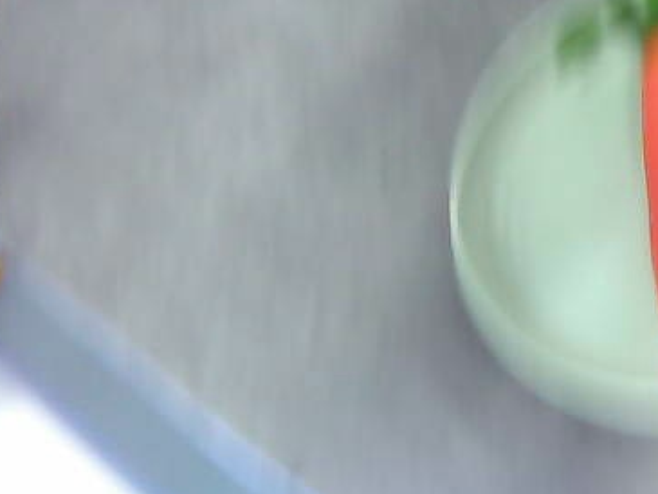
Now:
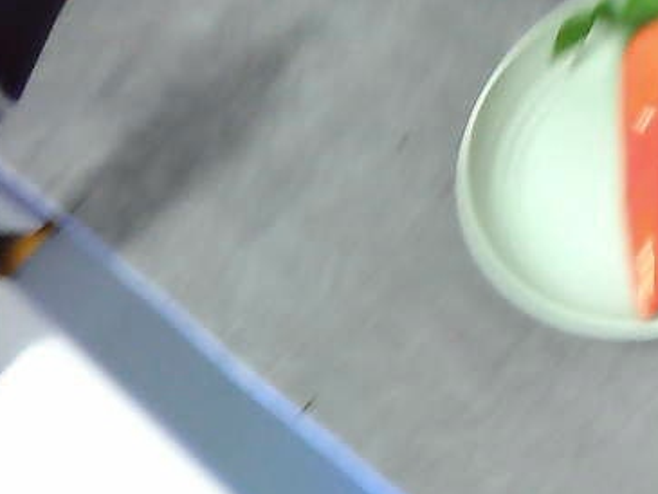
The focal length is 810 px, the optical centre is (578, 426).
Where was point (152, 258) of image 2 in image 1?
[112, 301]
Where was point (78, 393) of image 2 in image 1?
[44, 465]
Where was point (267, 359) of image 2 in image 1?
[246, 426]
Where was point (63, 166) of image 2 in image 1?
[11, 188]
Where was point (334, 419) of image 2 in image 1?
out of view
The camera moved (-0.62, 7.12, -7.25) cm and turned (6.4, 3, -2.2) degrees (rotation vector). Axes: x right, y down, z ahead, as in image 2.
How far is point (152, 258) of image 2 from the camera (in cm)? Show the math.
Same point in image 1: (112, 301)
Lens distortion: small
Without the rotation = (112, 301) rotated by (-6.4, -3, 2.2) degrees = (64, 371)
Disparity in y = 371 - 258 = 113 px
Pixels from centre = 371 - 426 = -55 px
Depth = (focal length * move down - pixels from centre * move ahead) / disparity = (810 * 7.12 - (-55) * (-7.25)) / 113 = (5767.2 - 398.75) / 113 = 5368.45 / 113 = 47.5 cm
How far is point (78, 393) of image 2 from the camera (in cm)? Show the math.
Same point in image 1: (44, 465)
Lens distortion: small
Without the rotation = (44, 465) rotated by (-6.4, -3, 2.2) degrees = (-28, 537)
Disparity in y = 537 - 393 = 144 px
Pixels from centre = 537 - 426 = 111 px
Depth = (focal length * move down - pixels from centre * move ahead) / disparity = (810 * 7.12 - 111 * (-7.25)) / 144 = (5767.2 - (-804.75)) / 144 = 6571.95 / 144 = 45.6 cm
